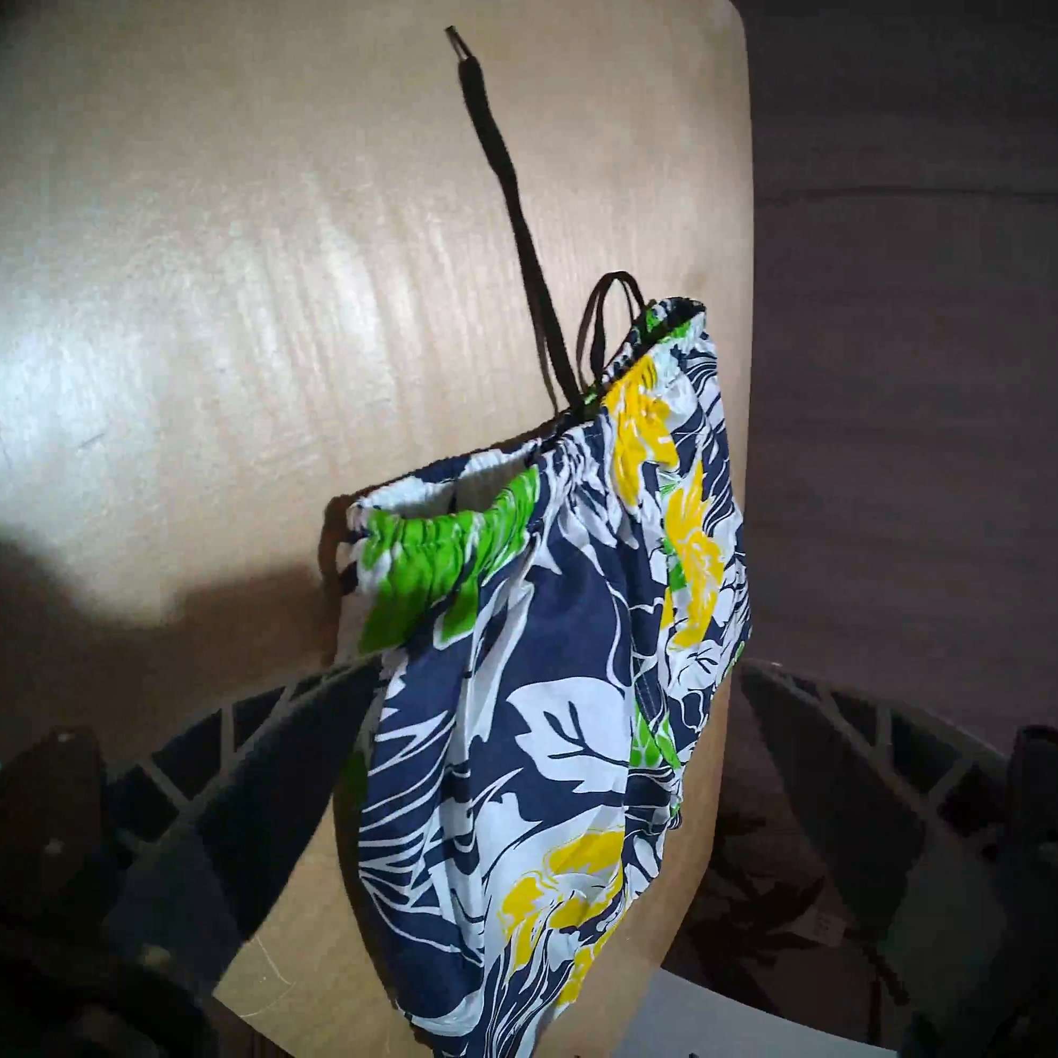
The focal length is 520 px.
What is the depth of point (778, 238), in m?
0.896
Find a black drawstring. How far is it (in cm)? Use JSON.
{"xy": [471, 75], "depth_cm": 16.2}
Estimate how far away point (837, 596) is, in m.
1.119
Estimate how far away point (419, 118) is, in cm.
14.9
